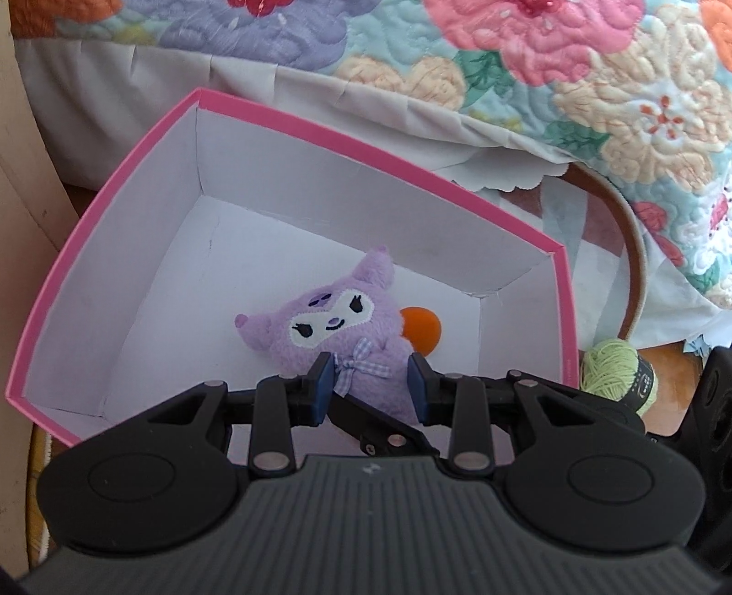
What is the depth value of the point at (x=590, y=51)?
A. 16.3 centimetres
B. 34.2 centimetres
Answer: A
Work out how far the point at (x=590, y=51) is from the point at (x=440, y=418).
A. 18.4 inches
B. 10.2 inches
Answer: B
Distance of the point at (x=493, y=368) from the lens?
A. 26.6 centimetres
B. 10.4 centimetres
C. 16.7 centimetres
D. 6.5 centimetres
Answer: A
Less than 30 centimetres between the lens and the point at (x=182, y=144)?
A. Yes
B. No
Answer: A
